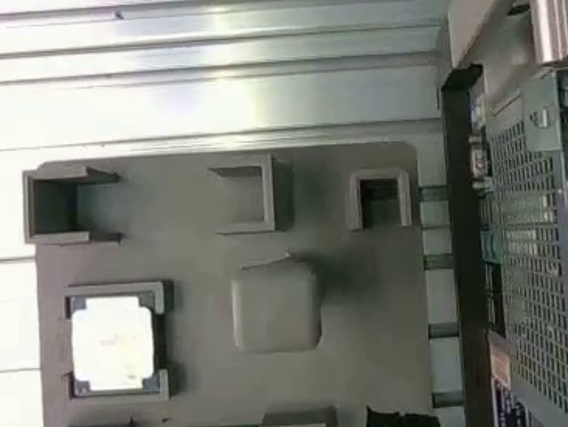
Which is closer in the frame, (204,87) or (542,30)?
(542,30)

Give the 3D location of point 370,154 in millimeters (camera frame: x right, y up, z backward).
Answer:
(49, 34, -348)

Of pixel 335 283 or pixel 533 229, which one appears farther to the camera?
pixel 335 283

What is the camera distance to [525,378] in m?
0.262

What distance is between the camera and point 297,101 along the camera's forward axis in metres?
0.358

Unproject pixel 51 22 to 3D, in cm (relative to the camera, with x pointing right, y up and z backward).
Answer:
(-13.4, 11.1, -37.5)

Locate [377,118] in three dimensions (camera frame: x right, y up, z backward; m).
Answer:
(0.055, 0.055, -0.353)

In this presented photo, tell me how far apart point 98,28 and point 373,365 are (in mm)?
251

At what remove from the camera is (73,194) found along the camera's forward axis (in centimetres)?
36.1

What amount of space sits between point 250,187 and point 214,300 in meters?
0.067

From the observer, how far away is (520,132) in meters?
0.240

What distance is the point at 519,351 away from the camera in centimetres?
26.8

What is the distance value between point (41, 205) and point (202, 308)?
99 mm

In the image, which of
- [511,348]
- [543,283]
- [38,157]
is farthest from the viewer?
[38,157]

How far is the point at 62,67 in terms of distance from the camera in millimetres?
374

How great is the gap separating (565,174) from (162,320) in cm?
23.5

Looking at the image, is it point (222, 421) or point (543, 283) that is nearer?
point (543, 283)

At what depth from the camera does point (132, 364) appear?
34.3cm

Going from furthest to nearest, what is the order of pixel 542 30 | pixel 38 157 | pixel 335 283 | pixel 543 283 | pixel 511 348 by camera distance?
pixel 38 157, pixel 335 283, pixel 511 348, pixel 543 283, pixel 542 30

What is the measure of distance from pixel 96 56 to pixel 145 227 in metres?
0.105

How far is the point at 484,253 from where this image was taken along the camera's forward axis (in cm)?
32.1

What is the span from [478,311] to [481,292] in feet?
0.034

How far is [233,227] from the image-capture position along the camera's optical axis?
0.318m
